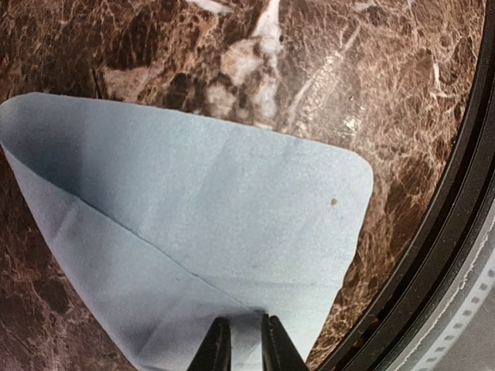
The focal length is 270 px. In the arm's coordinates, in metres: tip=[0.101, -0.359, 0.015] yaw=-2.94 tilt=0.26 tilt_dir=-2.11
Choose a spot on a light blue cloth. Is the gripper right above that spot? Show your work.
Light blue cloth: at (179, 219)
Going straight down, the gripper lands at: (246, 322)
Error right in the image ≈ -0.020 m
Error up in the image ≈ 0.045 m
Image right, in the arm's axes = (cos(yaw), sin(yaw)) = (cos(-2.94), sin(-2.94)) = (-0.980, -0.200)
Image up, in the arm's axes = (-sin(yaw), cos(yaw)) = (0.200, -0.980)
Move = error right × image right + error up × image up = -0.020 × (-0.980, -0.200) + 0.045 × (0.200, -0.980) = (0.029, -0.040) m
Goal = tip + move = (0.101, -0.359) + (0.029, -0.040) = (0.130, -0.399) m
Distance to move = √(0.029² + (-0.040)²) = 0.049 m
Lined up (within 0.02 m)? 0.049 ≥ 0.02, so no
